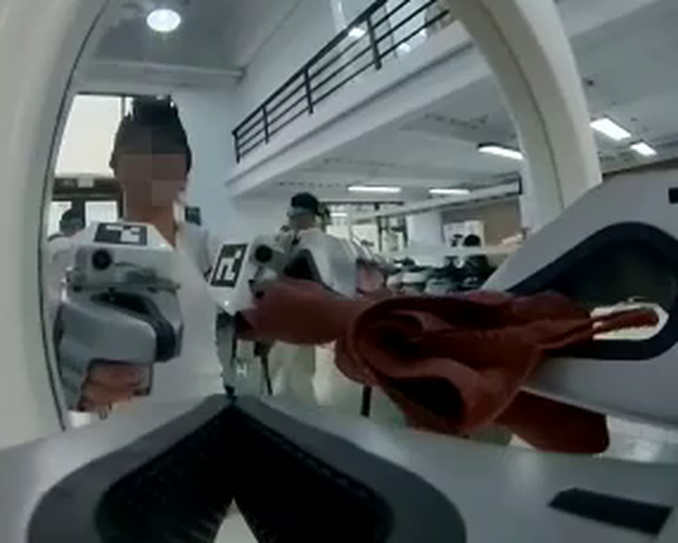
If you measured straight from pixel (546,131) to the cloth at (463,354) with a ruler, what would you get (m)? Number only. 0.33
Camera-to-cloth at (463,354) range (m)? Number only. 0.13
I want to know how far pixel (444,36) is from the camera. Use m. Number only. 2.52
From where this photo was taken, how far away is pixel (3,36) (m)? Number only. 0.07
